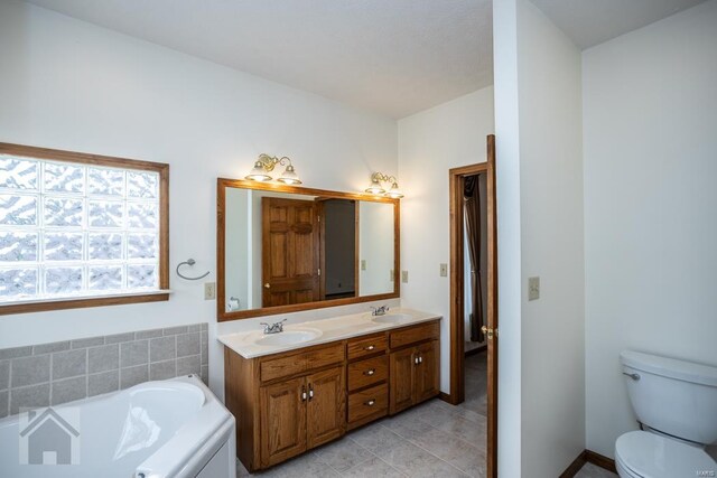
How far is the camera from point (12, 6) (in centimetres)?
179

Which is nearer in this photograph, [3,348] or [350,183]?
[3,348]

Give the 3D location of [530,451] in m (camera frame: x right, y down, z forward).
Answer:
(0.88, 1.09, 1.75)

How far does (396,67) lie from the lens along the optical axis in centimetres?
251

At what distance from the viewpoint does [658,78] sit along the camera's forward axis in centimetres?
199

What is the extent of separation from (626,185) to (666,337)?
91 cm

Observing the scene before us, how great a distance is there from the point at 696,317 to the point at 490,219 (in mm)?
1319

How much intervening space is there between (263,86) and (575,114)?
2.22m

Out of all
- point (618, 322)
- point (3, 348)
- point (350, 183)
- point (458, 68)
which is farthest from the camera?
point (350, 183)

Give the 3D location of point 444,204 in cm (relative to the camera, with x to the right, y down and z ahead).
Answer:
(79, -32, 317)

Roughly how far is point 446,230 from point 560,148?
1.25m

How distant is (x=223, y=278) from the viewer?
2422mm

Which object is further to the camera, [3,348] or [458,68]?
[458,68]

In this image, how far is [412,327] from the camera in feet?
9.78

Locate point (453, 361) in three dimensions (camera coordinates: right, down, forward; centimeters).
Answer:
(86, 111, 311)

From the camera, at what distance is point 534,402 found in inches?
70.8

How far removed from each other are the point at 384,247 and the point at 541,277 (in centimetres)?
179

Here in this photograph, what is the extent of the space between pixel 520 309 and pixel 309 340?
4.42ft

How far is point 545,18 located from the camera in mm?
1910

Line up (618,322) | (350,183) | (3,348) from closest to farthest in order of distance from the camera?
(3,348)
(618,322)
(350,183)

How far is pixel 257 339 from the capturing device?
238 cm

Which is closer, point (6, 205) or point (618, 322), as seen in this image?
point (6, 205)

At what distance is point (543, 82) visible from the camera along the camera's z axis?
6.27 ft
